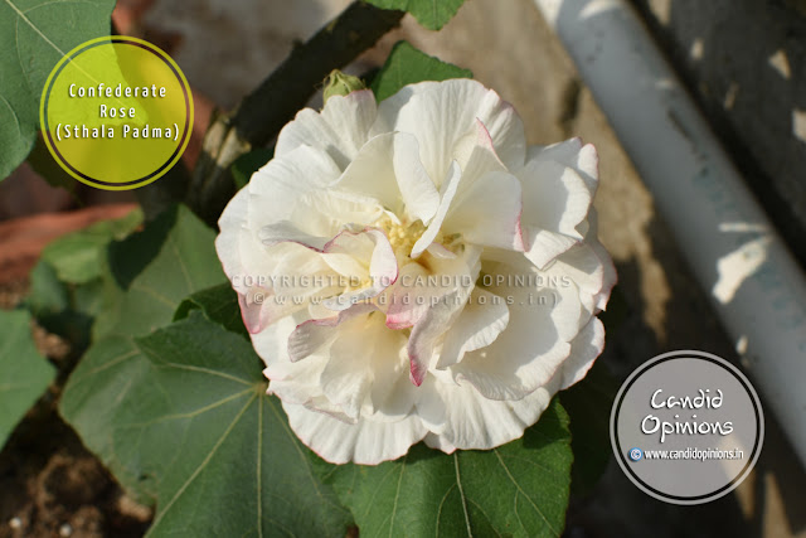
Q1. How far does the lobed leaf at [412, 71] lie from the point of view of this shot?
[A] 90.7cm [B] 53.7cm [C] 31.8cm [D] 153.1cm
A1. C

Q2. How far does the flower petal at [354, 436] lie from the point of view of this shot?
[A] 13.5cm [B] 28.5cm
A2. B

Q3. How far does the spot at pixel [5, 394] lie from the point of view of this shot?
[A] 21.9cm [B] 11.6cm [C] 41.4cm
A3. C

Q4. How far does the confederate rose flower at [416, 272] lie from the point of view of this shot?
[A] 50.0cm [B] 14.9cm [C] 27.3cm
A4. C

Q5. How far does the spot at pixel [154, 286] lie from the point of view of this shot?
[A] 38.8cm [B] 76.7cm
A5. A

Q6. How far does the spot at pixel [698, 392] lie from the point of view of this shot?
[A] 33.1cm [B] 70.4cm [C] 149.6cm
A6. A

